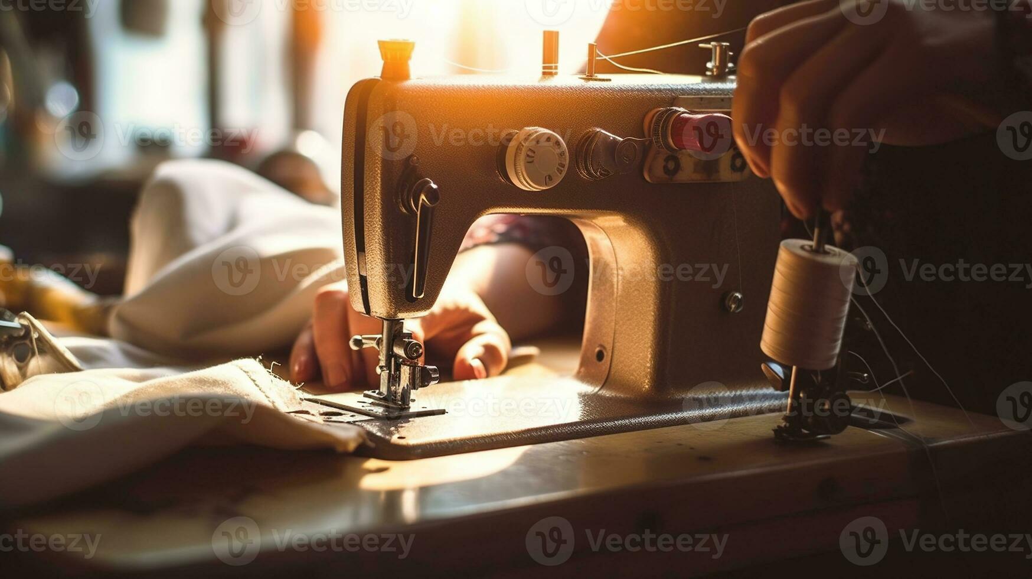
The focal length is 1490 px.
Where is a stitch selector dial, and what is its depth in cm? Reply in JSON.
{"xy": [536, 159], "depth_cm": 84.4}
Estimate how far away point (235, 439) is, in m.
0.764
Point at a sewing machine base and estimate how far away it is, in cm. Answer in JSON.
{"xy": [532, 414], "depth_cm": 86.7}
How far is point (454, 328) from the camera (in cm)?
102.5
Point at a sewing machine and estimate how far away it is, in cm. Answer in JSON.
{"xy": [620, 211], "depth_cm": 89.7}
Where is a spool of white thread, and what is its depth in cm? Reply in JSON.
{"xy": [808, 305], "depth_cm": 79.4}
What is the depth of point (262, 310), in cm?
101.8
